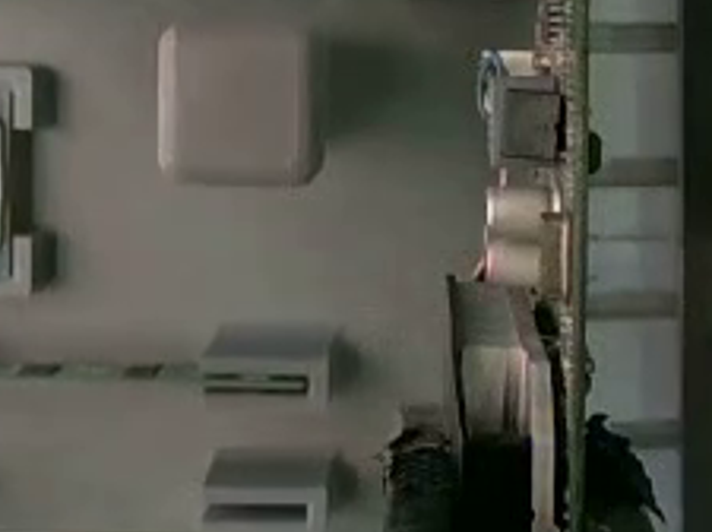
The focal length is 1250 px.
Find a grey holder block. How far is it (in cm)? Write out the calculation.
Pixel: (257, 495)
Edges: (204, 494), (330, 494)
Span in pixels = 330 - 204 = 126 px
Actual span ≈ 3.5 cm
Depth = focal length × actual span / span in pixels = 1250 × 3.5 / 126 = 34.7 cm
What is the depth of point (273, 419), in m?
0.364
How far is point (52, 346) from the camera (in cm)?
36.3
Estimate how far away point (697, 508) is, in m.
0.359
